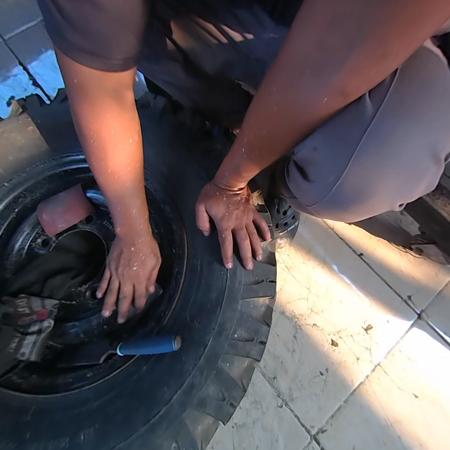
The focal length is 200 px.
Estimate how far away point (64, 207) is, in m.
0.396
